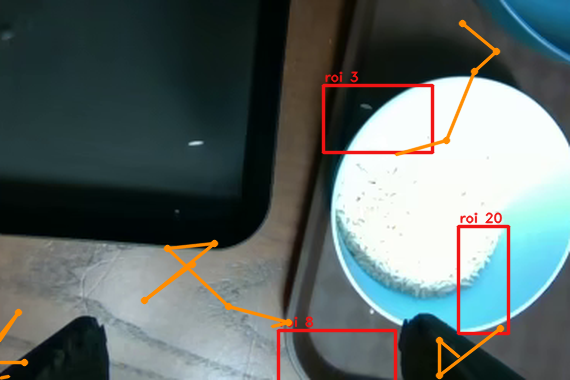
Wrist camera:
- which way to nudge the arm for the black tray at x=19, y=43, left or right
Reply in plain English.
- Left, as far as I can tell.
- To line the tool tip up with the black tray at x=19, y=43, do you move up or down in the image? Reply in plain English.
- It has to go up to point at the black tray at x=19, y=43.
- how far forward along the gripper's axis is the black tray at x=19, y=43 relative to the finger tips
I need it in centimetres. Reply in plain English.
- About 17.6 centimeters, forward only.
